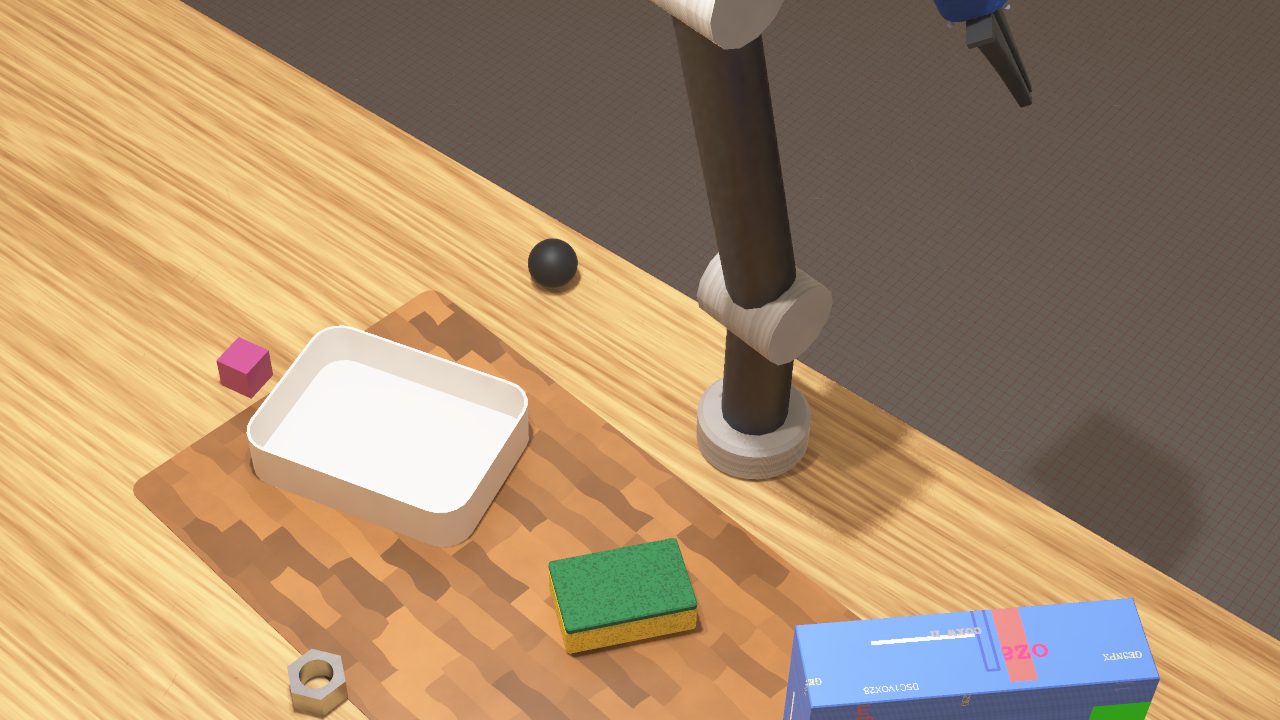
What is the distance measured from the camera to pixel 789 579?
1.487 metres

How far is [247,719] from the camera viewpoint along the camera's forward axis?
4.591 ft

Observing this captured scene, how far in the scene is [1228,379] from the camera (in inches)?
101.96

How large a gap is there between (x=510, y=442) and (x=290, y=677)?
25.6 cm

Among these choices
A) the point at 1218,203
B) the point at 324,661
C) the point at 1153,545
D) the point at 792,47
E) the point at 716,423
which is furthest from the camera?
the point at 792,47

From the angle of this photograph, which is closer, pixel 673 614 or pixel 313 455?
pixel 673 614

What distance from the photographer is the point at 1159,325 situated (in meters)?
2.654

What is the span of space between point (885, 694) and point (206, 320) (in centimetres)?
79.2

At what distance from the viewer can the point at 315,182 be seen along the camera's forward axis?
5.830 feet

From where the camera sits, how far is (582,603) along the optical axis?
4.694 feet

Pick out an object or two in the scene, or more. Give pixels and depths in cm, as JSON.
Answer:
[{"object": "tray", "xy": [390, 435], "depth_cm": 157.3}, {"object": "ball", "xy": [552, 263], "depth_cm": 166.0}]

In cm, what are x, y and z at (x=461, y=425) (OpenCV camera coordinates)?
(-14.3, 5.3, 158.1)

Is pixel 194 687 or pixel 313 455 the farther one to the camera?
pixel 313 455

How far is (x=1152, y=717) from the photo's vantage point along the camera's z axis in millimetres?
1412

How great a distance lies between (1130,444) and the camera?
251.2cm

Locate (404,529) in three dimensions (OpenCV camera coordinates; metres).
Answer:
(-0.180, 0.129, 1.504)

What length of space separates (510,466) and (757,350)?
233 millimetres

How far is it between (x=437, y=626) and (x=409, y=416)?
0.670ft
